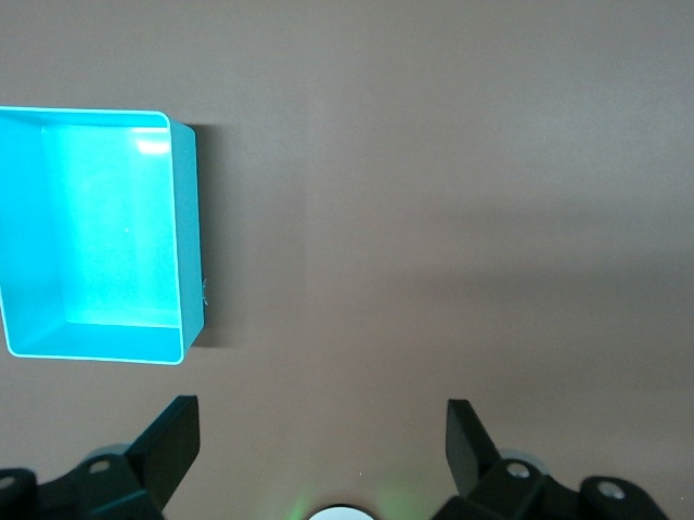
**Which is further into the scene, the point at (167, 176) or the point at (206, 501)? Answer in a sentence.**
The point at (206, 501) is more distant.

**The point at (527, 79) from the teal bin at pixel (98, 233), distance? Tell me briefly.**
Looks like 25.8 inches.

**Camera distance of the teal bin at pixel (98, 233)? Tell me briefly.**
Maybe 24.8 inches.

